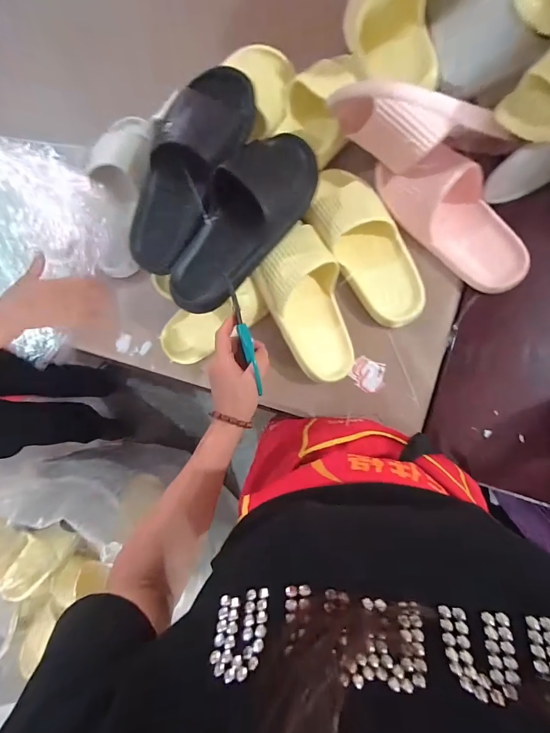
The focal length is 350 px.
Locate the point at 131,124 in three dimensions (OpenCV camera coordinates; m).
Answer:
(-0.232, -0.393, 0.572)

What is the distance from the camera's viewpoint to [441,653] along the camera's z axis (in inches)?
6.14

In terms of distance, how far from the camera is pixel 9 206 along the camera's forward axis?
0.61 metres

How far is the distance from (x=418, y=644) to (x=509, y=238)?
1.644 feet

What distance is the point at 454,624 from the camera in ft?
0.54

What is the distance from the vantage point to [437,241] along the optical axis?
514 millimetres

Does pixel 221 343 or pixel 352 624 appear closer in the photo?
pixel 352 624

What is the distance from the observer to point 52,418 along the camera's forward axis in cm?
115.7

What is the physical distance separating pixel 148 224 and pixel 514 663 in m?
0.55

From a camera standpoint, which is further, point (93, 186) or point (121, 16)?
point (121, 16)

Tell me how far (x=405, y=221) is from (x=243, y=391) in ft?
1.17

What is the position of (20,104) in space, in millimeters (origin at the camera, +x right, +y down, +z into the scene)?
(-579, -596, 802)

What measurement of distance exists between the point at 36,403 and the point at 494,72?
1303 mm

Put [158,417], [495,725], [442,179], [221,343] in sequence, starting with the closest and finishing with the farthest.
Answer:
[495,725] < [221,343] < [442,179] < [158,417]

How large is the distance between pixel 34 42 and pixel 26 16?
0.05 m

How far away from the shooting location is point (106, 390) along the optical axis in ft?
4.24

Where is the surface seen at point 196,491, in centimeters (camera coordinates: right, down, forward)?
(-8.3, 13.3, 37.4)

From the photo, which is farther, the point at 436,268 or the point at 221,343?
the point at 436,268

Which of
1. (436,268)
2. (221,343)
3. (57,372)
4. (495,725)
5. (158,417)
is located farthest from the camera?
(158,417)

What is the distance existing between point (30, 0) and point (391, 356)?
1.09 meters

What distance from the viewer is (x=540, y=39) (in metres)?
0.39

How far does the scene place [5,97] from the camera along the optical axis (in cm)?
77.9

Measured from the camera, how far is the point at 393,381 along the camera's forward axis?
1.739 ft
